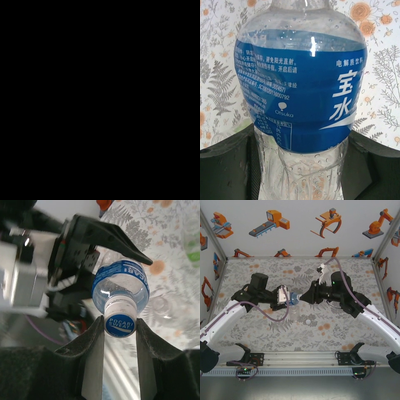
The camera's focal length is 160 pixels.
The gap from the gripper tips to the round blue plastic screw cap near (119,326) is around 1.7 cm.
